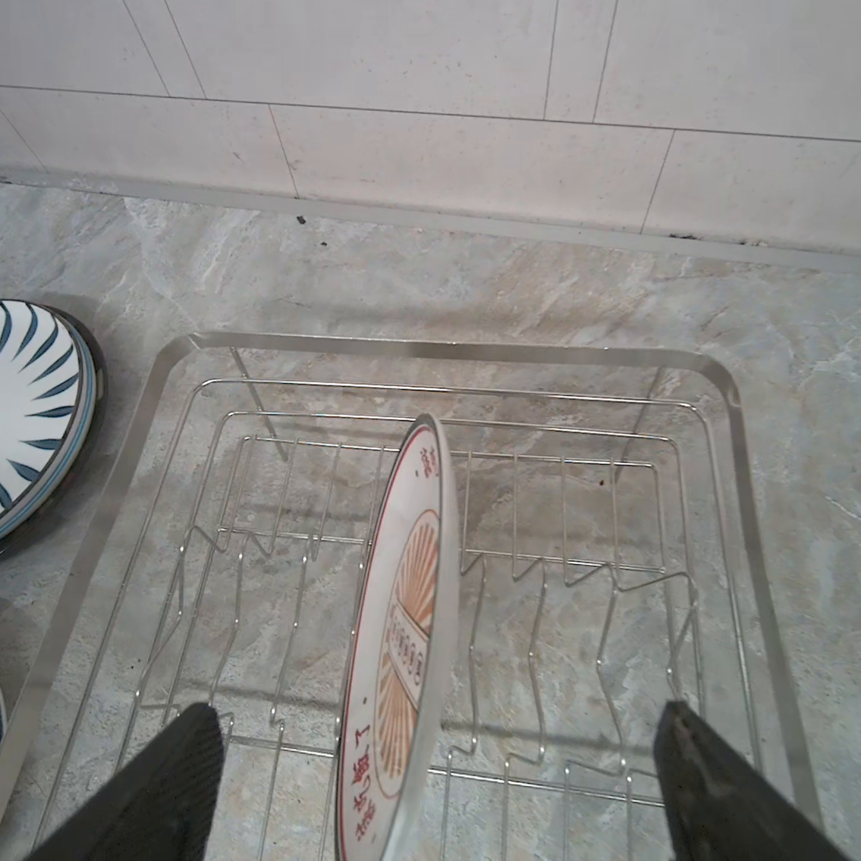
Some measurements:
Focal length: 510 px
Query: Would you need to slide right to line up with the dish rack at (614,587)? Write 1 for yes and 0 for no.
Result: 1
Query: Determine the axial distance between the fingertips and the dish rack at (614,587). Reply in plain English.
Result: 7.1 in in the pointing direction.
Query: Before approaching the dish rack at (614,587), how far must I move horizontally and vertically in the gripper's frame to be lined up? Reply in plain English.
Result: Move the gripper 4.4 in to the right and 5.2 in down.
